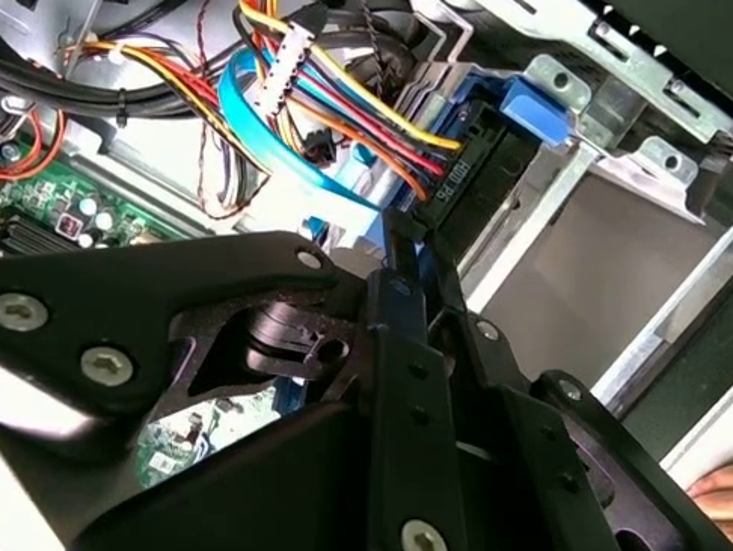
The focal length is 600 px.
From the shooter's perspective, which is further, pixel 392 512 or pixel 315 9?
pixel 315 9

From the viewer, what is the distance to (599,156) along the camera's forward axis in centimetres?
15.4

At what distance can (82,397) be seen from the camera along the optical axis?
64 millimetres

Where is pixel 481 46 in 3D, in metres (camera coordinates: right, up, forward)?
(0.033, 0.065, 0.171)

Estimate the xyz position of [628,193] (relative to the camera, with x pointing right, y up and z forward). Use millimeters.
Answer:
(103, 32, 234)

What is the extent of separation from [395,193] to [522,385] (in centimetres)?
6.7

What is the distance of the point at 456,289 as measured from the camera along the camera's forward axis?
0.452 feet

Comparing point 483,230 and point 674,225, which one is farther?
point 674,225

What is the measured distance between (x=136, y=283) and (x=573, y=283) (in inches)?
7.85

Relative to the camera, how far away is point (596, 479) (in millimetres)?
107

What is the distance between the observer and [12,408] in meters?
0.07

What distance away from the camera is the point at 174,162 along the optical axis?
29.6 cm

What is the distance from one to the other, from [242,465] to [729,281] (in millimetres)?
132

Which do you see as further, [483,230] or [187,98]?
[187,98]

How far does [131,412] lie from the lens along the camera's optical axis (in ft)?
0.22

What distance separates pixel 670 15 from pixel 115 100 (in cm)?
19.5

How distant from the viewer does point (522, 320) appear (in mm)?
274

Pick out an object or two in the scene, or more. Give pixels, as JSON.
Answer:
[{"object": "cables", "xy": [328, 85]}]
